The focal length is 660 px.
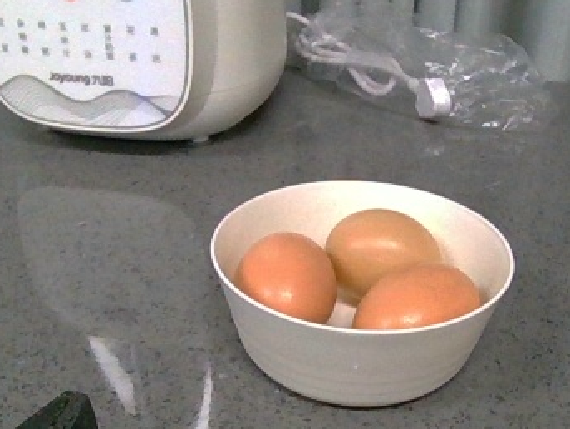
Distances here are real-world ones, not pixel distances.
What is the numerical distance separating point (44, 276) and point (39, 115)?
165 millimetres

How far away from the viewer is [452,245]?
11.40 inches

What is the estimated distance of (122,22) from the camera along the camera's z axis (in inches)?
16.21

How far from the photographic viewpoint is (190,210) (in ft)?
1.290

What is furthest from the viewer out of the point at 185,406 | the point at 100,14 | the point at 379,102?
the point at 379,102

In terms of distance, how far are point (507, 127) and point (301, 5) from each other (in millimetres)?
262

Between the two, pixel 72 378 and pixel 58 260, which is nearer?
pixel 72 378

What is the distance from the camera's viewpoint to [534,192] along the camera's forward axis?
42.3 centimetres

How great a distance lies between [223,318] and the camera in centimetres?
29.5

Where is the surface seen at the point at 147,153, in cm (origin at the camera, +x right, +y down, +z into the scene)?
(-9.6, -4.2, 46.9)

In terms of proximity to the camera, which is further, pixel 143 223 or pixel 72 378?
pixel 143 223

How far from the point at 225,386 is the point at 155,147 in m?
0.263

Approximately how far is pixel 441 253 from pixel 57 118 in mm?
283

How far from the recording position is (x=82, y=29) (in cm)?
41.7

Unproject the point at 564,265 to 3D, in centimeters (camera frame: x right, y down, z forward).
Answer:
(14.6, 2.7, 34.1)

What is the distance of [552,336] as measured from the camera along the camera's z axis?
0.286 meters

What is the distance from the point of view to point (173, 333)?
0.286 meters

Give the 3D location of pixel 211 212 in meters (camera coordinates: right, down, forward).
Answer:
(-0.043, -0.001, 0.391)

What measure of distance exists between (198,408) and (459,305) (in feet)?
0.341

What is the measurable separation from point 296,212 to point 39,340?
12.5 centimetres

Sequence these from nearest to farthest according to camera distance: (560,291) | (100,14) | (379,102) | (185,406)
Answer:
1. (185,406)
2. (560,291)
3. (100,14)
4. (379,102)

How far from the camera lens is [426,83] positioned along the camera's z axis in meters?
0.536
